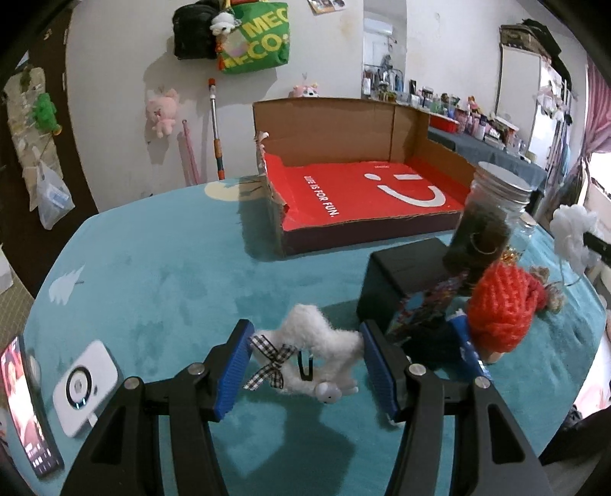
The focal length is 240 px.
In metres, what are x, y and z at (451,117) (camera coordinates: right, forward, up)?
(0.889, 1.017, 0.902)

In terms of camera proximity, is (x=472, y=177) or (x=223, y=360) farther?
(x=472, y=177)

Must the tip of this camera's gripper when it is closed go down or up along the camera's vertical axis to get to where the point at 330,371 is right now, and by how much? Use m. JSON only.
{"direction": "down", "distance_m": 0.018}

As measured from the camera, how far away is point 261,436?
120 mm

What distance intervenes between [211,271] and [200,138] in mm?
1174

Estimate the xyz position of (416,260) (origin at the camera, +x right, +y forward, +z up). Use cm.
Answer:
(7.3, 14.3, 0.3)

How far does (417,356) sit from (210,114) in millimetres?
1328

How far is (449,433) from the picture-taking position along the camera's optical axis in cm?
11.1

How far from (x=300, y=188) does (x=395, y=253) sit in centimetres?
24.6

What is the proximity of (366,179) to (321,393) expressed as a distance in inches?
14.67

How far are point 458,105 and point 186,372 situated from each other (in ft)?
5.839

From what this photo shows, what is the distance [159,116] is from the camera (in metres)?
0.814

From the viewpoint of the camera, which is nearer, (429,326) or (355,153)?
(429,326)

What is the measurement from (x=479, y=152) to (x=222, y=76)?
126.7cm

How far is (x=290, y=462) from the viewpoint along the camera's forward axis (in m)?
0.107

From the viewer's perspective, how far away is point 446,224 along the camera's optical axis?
26.6 cm

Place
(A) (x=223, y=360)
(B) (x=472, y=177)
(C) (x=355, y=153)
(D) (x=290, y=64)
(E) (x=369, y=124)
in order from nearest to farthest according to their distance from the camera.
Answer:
1. (A) (x=223, y=360)
2. (B) (x=472, y=177)
3. (E) (x=369, y=124)
4. (C) (x=355, y=153)
5. (D) (x=290, y=64)

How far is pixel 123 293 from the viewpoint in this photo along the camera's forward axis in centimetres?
20.2

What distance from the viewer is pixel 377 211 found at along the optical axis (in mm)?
306

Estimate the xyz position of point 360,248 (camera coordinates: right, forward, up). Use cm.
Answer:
(6.0, 25.4, 1.8)

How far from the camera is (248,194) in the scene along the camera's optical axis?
0.354 m

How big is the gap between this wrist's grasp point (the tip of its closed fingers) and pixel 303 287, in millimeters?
85

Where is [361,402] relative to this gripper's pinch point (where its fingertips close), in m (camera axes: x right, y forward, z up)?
(0.038, 0.007, -0.060)

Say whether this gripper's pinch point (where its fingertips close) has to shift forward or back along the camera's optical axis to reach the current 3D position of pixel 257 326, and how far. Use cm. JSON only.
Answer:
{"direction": "forward", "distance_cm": 5.3}

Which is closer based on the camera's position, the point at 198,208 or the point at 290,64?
the point at 198,208

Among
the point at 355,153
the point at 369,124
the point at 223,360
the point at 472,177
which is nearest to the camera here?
the point at 223,360

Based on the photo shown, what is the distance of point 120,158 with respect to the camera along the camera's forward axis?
37.22 inches
